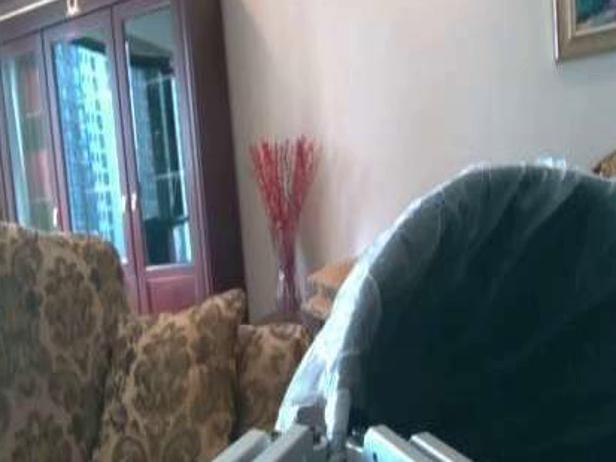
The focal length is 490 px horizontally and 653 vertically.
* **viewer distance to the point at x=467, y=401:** 24 cm
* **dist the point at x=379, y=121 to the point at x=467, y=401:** 254 cm
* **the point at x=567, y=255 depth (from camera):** 23 cm
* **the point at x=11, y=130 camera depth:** 311 cm
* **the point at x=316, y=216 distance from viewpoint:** 285 cm
